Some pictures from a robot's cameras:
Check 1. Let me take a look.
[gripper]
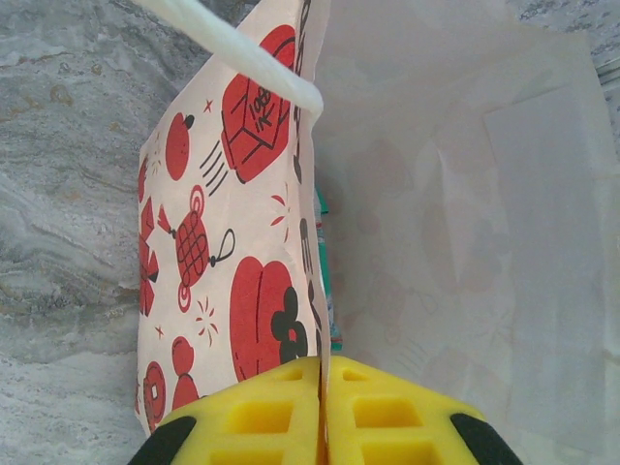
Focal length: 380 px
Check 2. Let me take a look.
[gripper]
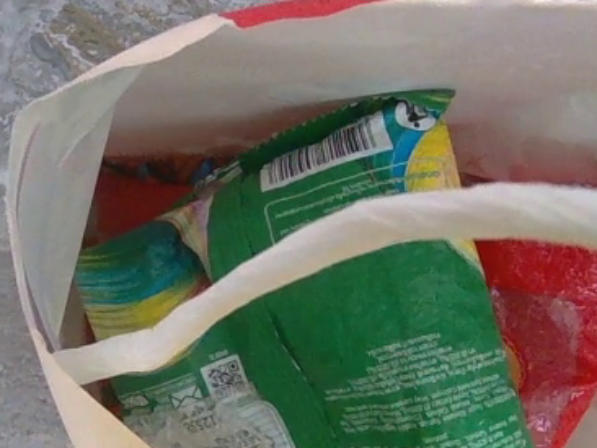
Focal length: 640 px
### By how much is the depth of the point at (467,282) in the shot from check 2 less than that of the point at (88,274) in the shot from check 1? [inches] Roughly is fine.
5 inches.

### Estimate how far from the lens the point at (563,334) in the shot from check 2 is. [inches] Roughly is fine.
Approx. 7 inches.

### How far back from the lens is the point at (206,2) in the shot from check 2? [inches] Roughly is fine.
Approx. 14 inches.

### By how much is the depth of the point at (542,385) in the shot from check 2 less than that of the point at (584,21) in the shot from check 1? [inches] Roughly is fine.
17 inches.

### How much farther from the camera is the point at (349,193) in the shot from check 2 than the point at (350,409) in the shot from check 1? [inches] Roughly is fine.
4 inches.

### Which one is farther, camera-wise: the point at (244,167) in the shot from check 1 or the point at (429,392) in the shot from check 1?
The point at (244,167) in the shot from check 1.

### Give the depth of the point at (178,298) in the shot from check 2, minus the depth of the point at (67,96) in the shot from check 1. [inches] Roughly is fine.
-4 inches.

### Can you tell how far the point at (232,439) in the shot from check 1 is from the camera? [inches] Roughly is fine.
Approx. 2 inches.

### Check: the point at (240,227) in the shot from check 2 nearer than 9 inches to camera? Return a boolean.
True

